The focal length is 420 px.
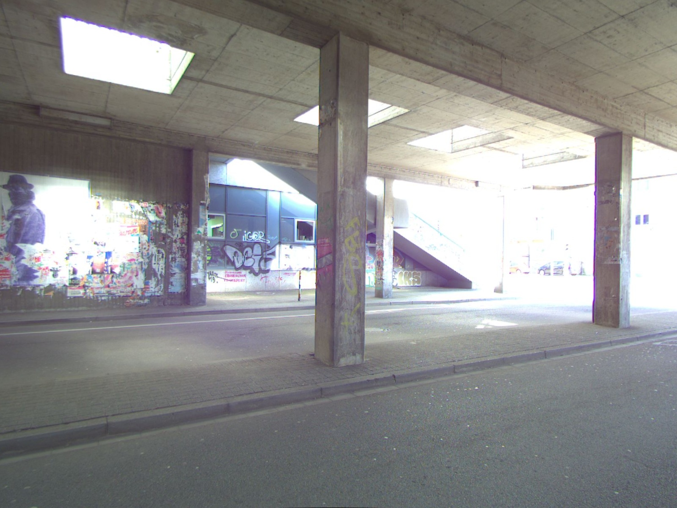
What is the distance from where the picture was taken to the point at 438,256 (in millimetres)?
20018

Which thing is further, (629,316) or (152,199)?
(152,199)

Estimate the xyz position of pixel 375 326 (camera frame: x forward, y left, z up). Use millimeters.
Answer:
(8838, -784, -1482)

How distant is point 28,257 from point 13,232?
674mm

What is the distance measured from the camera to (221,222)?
1631 centimetres

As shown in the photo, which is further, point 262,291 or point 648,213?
point 648,213

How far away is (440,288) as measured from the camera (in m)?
18.8

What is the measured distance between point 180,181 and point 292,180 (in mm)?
4722

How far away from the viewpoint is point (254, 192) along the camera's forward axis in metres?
17.0

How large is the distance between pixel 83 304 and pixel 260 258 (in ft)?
23.8

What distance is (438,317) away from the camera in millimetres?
10321

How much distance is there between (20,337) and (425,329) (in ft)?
24.5

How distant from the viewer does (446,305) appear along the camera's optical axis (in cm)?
1364

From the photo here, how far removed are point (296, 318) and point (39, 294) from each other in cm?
656

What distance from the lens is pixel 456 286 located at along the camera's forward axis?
66.6ft

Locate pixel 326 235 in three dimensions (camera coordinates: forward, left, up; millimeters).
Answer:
(5291, 151, 232)

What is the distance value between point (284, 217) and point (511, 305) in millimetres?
9493

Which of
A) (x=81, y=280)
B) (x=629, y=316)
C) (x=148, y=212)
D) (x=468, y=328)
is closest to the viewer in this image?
(x=468, y=328)

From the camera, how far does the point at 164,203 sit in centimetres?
1202

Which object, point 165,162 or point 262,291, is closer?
point 165,162

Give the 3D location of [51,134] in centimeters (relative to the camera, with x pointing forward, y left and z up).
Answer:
(1054, 729, 291)

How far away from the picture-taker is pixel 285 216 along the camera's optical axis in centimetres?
1774

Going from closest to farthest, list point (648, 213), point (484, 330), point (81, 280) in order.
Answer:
point (484, 330) → point (81, 280) → point (648, 213)
